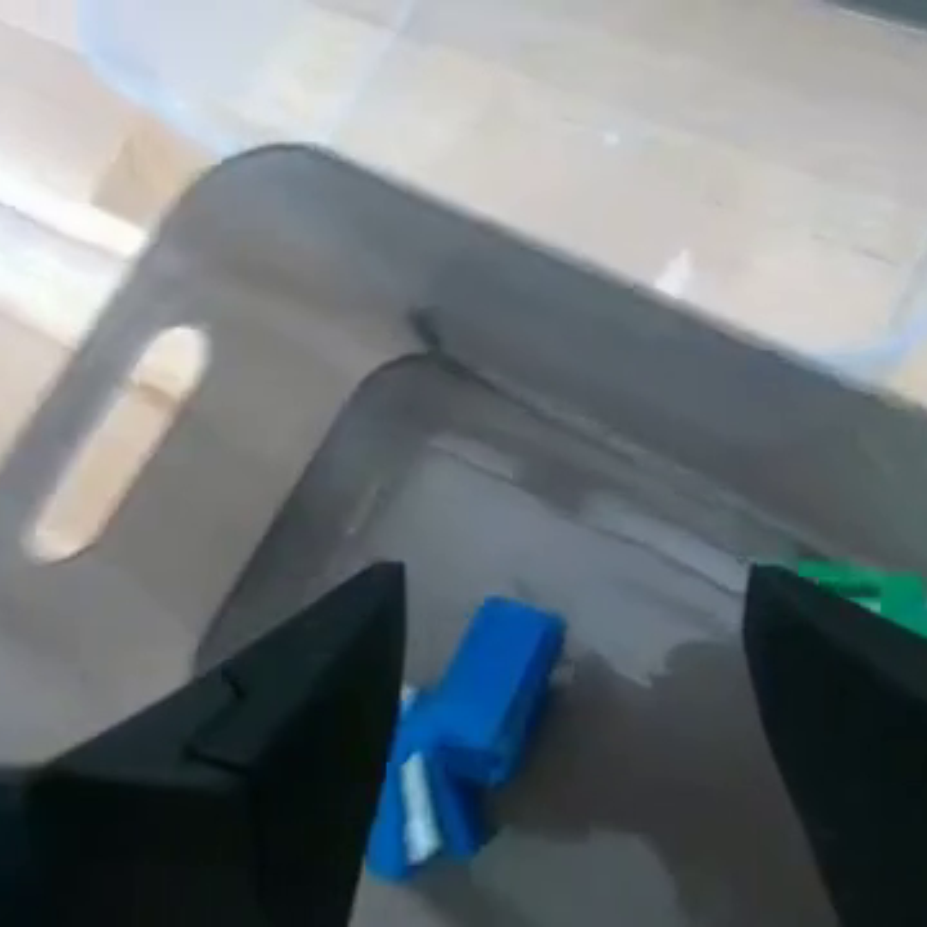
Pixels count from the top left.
Quick check: fingertips to the grey bin at x=472, y=415, along the approach axis, how far? Answer in a sentence. Answer: The approach depth from the fingertips to the grey bin at x=472, y=415 is about 11.9 cm.
Left or right of the claw is the grey bin at x=472, y=415? Answer in a sentence. Answer: With respect to the fingers, the grey bin at x=472, y=415 is located on the left.
